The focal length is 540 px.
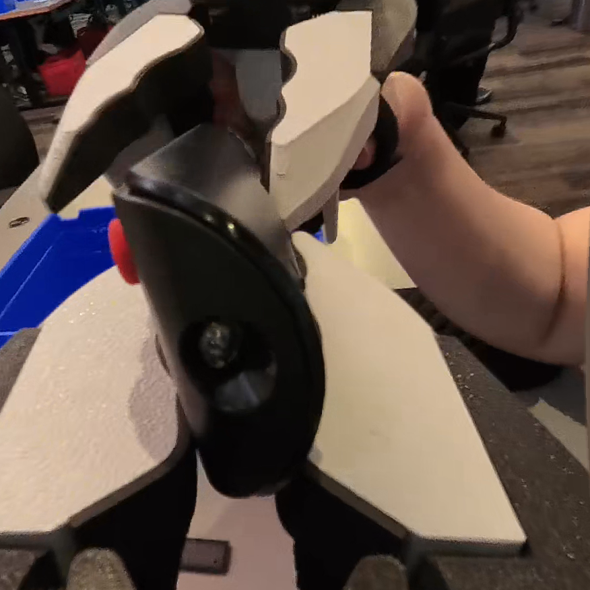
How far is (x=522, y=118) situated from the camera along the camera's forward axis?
2.734m

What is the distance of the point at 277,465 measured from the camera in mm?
72

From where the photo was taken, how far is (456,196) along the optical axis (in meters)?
0.315

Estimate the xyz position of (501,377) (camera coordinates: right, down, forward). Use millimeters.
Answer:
(151, 60, 423)

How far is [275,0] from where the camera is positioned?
18.4 cm

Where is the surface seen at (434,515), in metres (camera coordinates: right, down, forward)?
(0.016, 0.026, 0.069)

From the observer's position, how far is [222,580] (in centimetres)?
34.4

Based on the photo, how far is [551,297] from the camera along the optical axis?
0.361m

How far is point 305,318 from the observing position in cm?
6.5

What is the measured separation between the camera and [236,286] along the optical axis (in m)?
0.061

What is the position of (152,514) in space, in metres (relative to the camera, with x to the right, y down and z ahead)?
(-0.019, 0.028, 0.070)

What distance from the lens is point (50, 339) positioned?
88 mm
